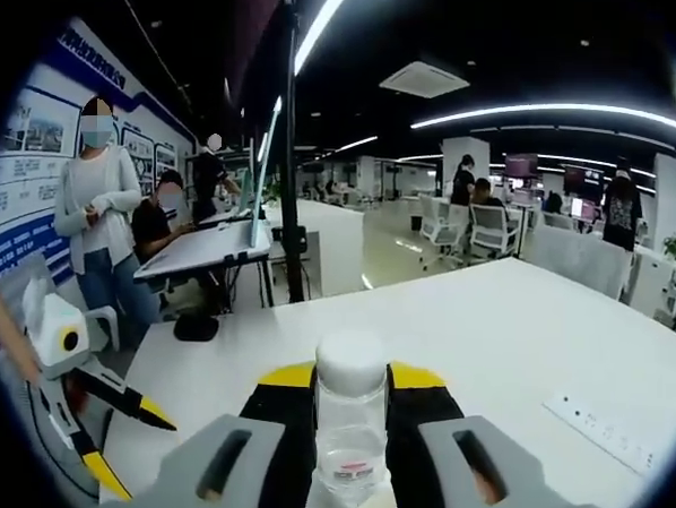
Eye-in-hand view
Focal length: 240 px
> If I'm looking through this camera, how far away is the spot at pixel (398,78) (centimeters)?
240.6 cm
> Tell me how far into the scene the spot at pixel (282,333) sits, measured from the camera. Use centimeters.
40.5 cm
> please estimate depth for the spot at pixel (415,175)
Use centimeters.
523.1 cm
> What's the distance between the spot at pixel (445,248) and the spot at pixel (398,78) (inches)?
93.7 in
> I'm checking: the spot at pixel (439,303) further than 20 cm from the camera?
yes
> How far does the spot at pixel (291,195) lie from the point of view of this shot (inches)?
20.7 in
